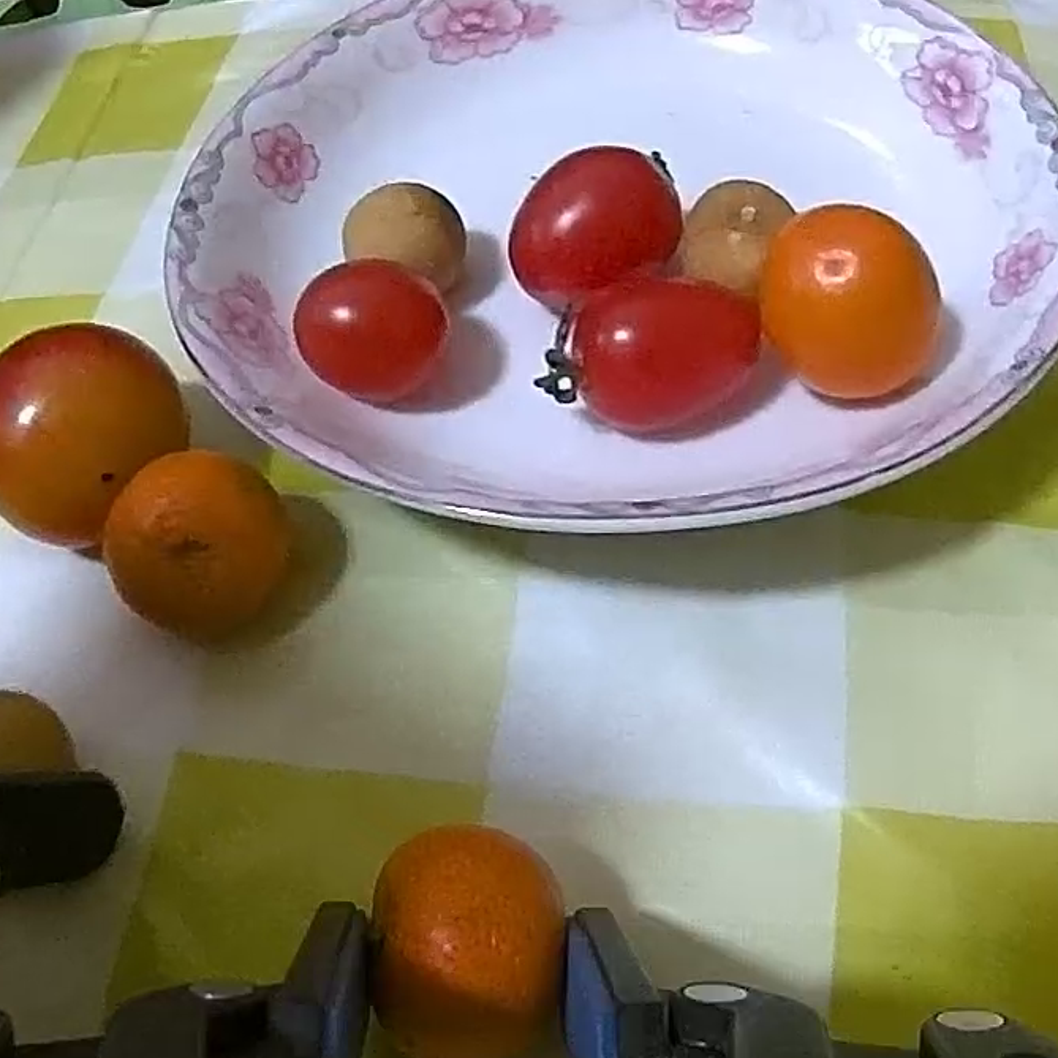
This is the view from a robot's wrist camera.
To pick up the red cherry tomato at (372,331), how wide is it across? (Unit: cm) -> 2.8
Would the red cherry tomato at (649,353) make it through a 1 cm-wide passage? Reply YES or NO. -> NO
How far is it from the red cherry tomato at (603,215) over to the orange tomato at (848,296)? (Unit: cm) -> 5.2
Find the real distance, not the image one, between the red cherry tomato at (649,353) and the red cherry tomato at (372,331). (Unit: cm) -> 4.9
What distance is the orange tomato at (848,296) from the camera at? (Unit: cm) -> 18.3
